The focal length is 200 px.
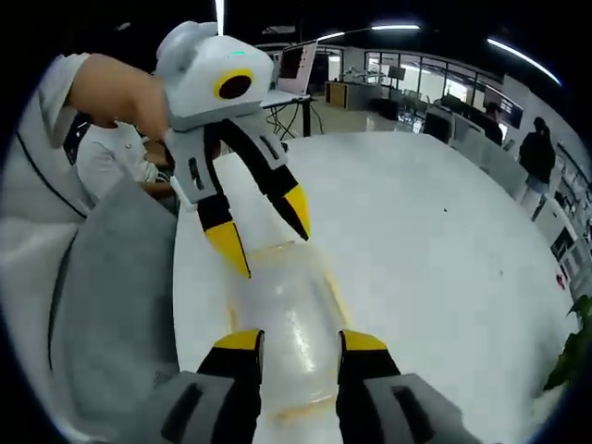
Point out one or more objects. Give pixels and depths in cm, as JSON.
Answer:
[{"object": "yellow latches", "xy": [335, 289], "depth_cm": 26.4}]

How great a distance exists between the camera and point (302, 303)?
9.91 inches

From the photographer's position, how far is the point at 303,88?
0.55 meters

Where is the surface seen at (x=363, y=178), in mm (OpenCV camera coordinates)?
(162, -144, 445)

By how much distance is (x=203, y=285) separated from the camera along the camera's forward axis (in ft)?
0.90

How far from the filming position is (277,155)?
0.16 metres

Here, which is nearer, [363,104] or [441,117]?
[441,117]

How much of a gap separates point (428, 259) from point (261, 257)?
0.29 m

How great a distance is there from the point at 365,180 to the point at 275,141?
1.119ft

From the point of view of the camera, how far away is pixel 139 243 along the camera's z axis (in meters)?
0.26

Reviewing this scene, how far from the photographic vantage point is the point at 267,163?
0.16m

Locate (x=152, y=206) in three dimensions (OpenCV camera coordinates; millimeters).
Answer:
(-307, -65, 326)

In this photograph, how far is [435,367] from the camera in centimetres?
16.7

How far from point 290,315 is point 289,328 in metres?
0.02

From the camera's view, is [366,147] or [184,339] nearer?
[184,339]

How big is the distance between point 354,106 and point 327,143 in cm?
478.7

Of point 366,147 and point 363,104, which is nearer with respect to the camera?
point 366,147

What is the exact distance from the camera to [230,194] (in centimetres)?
42.4
